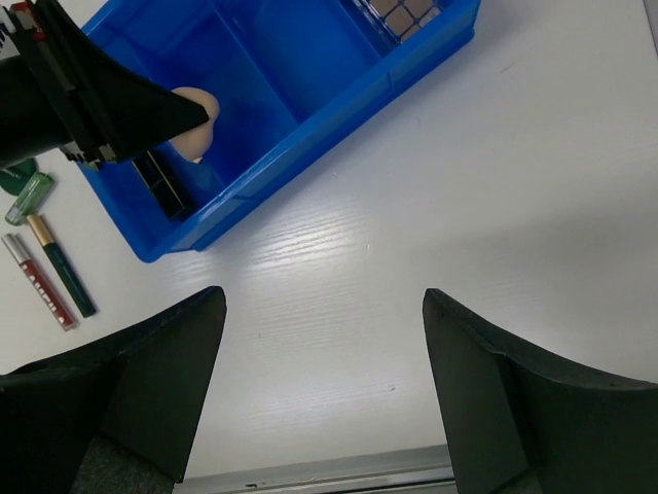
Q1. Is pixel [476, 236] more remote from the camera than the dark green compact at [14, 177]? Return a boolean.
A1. false

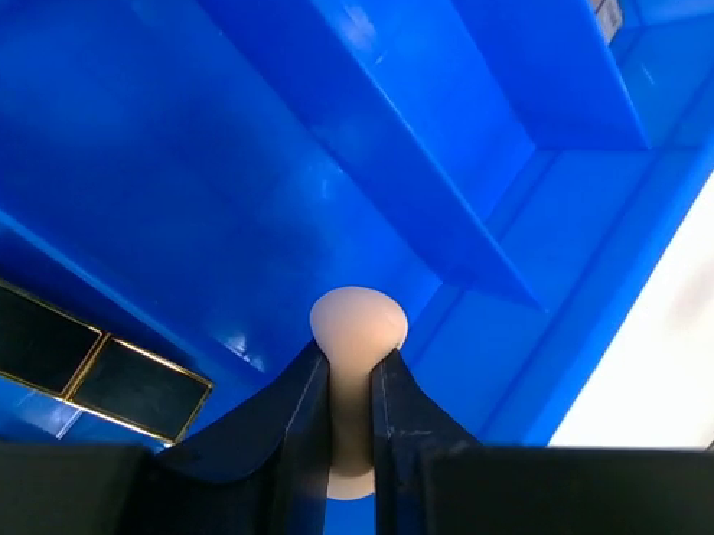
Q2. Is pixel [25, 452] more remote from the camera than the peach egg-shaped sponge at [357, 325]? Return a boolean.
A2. false

